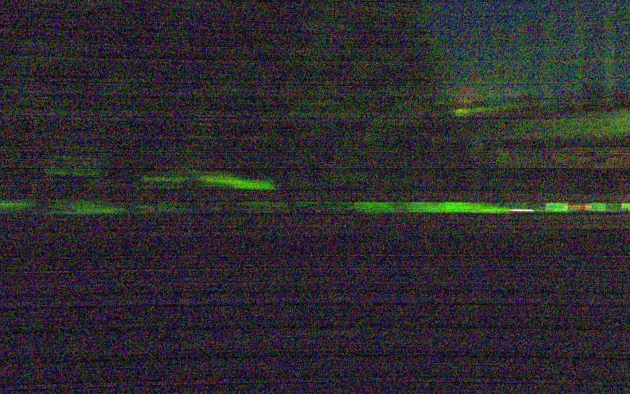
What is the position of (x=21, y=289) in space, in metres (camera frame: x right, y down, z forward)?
(-3.40, 1.03, 7.73)

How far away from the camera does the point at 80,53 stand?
23562 millimetres

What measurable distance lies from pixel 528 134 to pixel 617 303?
34.2 m

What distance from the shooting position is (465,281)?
834cm

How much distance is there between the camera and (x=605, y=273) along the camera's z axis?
9.20 meters

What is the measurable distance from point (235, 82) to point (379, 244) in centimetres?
1512

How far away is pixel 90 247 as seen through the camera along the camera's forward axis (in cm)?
972

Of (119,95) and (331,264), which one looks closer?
(331,264)

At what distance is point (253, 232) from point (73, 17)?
60.6ft

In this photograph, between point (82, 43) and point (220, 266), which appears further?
point (82, 43)

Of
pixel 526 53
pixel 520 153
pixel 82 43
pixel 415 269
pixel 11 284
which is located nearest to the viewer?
pixel 11 284

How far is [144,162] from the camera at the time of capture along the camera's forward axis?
31.6 m

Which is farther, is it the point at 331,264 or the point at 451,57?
the point at 451,57

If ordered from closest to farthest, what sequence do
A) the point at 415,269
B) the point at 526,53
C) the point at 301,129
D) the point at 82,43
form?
the point at 415,269, the point at 82,43, the point at 301,129, the point at 526,53

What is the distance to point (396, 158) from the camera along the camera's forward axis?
3432 cm

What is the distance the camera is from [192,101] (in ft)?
102

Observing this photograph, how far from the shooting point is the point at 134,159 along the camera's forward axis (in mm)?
31790

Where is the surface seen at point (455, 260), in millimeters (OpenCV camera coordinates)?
(2407, 1047, 10389)

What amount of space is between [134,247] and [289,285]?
3.21m

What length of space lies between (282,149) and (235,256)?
22.4 metres

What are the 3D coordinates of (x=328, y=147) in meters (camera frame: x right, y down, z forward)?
(0.72, -2.36, 30.51)

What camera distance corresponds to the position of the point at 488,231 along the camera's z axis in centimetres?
1244

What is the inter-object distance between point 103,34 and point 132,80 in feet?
10.8
